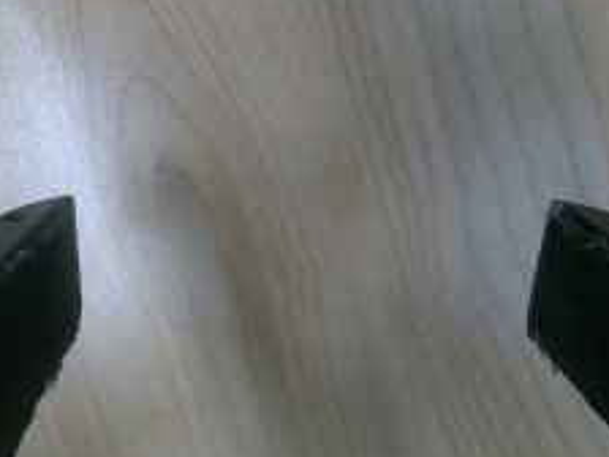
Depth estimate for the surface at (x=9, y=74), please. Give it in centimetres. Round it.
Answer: 13
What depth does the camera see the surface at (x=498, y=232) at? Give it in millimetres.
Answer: 150
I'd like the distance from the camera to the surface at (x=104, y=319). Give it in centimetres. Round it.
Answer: 14
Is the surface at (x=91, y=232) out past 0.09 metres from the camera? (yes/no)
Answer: yes
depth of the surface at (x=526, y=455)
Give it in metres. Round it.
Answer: 0.16
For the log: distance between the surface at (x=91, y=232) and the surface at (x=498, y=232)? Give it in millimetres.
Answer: 99
